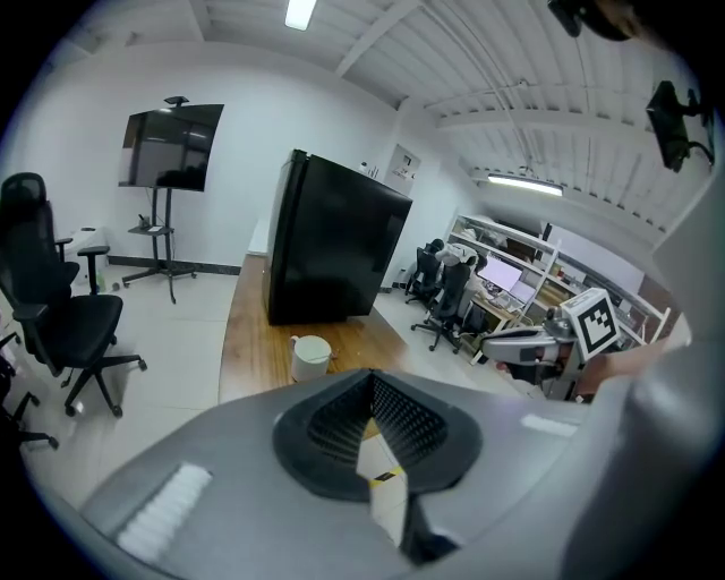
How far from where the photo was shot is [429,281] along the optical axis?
265.0 centimetres

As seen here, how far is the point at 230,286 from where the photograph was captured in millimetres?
1656

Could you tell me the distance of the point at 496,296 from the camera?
204.0cm

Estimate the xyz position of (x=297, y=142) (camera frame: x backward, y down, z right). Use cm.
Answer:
(-143.0, -156.9, -72.2)

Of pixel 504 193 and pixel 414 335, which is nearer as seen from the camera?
pixel 414 335

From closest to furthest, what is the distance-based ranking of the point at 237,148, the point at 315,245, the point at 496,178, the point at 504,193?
the point at 315,245 < the point at 237,148 < the point at 496,178 < the point at 504,193

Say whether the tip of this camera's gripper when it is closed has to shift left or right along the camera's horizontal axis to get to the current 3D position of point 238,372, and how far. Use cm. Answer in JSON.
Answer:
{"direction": "left", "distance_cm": 29.8}

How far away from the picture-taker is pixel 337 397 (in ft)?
0.25

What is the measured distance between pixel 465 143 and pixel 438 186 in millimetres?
898

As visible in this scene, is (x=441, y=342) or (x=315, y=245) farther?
(x=441, y=342)

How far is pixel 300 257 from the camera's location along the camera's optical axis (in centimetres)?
43.5

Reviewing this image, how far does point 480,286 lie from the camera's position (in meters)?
1.69

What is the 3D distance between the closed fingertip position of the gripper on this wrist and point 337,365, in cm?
38.5

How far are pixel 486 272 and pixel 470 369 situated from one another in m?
1.40

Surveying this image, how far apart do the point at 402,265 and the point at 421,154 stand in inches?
70.06

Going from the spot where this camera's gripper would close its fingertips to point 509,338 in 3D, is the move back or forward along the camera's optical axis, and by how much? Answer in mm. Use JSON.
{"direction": "forward", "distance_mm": 112}

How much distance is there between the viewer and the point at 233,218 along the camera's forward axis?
5.045ft

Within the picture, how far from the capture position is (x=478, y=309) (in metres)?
1.60

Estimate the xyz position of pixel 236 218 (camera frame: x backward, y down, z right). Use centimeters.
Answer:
(-155.0, -77.6, -142.0)

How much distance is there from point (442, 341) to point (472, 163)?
132.94 inches

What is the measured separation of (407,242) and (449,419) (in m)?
2.85

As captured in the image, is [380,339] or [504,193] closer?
[380,339]

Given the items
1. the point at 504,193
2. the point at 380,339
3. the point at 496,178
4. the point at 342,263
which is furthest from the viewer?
the point at 504,193

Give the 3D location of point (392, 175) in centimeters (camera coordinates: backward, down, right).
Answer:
(-196.9, -147.3, 36.1)

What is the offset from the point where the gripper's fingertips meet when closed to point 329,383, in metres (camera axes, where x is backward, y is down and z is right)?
(0.023, 0.000, -0.028)

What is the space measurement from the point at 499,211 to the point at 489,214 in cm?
36.4

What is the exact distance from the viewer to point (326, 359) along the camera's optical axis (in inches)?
13.59
